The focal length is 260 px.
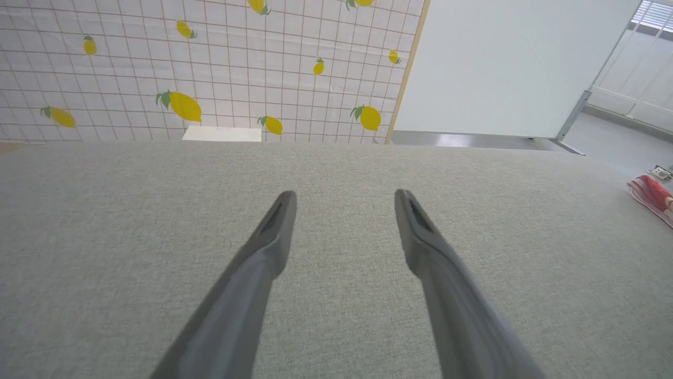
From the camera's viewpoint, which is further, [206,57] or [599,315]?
[206,57]

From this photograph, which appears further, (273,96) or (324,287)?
(273,96)

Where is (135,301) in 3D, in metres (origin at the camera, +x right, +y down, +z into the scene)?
(-0.128, 0.078, 0.159)

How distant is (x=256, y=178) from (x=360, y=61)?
65.2cm

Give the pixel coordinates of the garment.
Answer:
(651,192)

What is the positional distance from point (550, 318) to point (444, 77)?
1.089 meters

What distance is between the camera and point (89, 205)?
0.220 meters

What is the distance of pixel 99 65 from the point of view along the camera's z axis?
0.650m

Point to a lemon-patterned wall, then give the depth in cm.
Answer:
[183,79], 71.8 cm

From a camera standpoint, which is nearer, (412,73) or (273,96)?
(273,96)

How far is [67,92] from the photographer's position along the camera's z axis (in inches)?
26.35

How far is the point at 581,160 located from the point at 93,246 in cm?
77.0

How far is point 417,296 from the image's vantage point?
7.50 inches

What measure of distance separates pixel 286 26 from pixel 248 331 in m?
0.790

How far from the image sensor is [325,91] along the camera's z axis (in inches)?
32.70

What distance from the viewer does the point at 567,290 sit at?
215 millimetres

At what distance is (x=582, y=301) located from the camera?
0.683 ft

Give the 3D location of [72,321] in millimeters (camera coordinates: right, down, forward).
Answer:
(-158, 86, 144)

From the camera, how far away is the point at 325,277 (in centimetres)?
19.2
